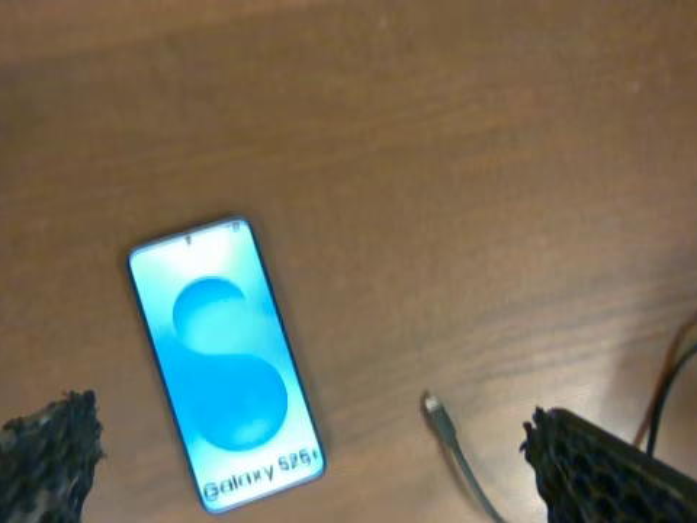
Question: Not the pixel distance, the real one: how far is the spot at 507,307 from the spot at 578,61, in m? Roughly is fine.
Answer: 0.18 m or so.

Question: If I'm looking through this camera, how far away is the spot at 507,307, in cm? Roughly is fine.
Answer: Somewhere near 31 cm.

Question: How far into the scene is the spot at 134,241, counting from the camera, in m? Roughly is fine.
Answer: Looks like 0.28 m.

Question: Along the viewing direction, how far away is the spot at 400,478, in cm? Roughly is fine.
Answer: 29 cm.

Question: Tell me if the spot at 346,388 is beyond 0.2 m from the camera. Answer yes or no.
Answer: Yes.

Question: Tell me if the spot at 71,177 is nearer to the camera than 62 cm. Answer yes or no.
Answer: Yes.

